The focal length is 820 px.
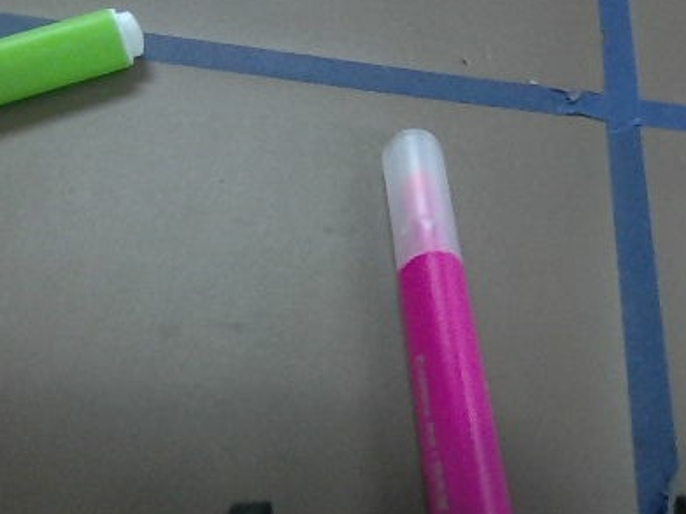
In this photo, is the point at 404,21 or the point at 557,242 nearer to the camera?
the point at 557,242

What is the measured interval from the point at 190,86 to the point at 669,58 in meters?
0.14

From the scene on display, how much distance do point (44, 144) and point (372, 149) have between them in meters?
0.08

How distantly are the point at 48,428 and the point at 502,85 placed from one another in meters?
0.15

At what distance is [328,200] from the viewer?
207 millimetres

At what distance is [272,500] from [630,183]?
0.405 ft

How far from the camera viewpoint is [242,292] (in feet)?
0.63

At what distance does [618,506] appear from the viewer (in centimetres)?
17.0

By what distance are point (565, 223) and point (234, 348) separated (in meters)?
0.09

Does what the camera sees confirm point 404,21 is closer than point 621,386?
No

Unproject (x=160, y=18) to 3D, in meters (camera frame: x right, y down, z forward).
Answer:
(-0.052, -0.068, 0.236)

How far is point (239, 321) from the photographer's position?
0.19 metres

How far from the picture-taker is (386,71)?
0.755ft

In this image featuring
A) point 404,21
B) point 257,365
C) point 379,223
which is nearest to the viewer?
point 257,365

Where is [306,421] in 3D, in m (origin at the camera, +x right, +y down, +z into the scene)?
(-0.008, 0.035, 0.177)

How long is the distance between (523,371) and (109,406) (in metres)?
0.09

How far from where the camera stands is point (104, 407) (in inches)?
6.98

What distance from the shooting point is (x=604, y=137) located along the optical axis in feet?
0.73

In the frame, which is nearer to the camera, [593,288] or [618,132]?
[593,288]

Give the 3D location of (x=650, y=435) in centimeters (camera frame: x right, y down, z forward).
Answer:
(6.8, 4.0, 17.8)

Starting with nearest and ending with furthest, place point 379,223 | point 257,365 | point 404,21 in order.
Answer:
point 257,365
point 379,223
point 404,21

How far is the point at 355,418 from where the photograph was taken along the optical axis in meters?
0.18

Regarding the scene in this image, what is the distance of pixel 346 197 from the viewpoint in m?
0.21
